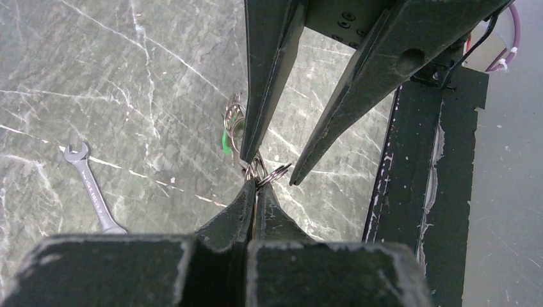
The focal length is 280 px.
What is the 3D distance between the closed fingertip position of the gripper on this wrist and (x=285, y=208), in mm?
212

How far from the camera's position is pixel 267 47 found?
0.102m

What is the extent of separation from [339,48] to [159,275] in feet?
1.547

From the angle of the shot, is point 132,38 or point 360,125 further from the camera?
point 132,38

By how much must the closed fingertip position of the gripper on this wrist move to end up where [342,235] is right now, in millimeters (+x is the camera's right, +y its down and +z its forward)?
(95, 82, 191)

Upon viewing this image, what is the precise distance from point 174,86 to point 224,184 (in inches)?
6.98

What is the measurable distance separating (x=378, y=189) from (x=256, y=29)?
1.031 feet

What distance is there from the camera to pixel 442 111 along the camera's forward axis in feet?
1.301

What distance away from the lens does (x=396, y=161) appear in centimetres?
37.3

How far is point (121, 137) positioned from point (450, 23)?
411mm

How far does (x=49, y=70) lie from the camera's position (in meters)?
0.436

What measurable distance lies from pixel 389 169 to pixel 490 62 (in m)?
0.254

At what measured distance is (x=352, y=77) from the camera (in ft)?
0.335

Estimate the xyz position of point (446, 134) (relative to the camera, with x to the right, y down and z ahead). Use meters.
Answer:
(0.246, -0.029, 0.384)

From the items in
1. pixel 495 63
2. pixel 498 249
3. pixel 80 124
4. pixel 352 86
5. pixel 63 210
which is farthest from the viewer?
pixel 495 63

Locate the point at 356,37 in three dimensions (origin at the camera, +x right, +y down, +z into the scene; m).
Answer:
(0.042, -0.059, 0.136)

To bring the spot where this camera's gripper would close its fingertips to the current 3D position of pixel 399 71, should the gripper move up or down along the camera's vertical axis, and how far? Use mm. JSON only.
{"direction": "up", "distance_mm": 46}

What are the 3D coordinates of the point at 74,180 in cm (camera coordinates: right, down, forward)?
(-26.5, 3.4, 36.9)

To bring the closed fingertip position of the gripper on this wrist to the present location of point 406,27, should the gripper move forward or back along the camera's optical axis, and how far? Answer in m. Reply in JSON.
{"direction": "back", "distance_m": 0.068}

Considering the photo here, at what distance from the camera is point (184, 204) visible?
0.356 meters

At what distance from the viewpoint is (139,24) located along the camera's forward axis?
470 mm

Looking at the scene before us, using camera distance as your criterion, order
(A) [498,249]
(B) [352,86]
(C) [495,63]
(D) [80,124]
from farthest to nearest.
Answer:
(C) [495,63], (D) [80,124], (A) [498,249], (B) [352,86]

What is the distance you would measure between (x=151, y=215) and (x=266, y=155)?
0.168m

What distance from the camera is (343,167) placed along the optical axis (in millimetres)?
373

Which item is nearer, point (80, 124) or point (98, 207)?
point (98, 207)

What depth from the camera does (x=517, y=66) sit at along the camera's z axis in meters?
0.424
